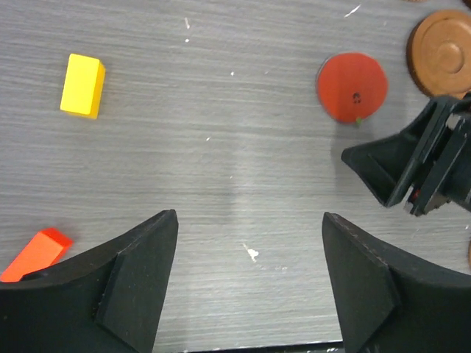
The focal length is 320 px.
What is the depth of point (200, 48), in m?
0.324
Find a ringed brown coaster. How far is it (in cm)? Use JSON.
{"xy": [448, 54], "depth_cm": 37.7}
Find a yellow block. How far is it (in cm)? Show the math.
Pixel: (84, 79)
Endpoints: (77, 114), (89, 57)
Apparent size = √((89 − 77)² + (114 − 57)²) = 58 px
Physical size ≈ 5.2 cm
Depth = focal length × physical size / apparent size = 320 × 5.2 / 58 = 28.7 cm
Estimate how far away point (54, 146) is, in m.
0.297
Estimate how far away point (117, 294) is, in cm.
8.4
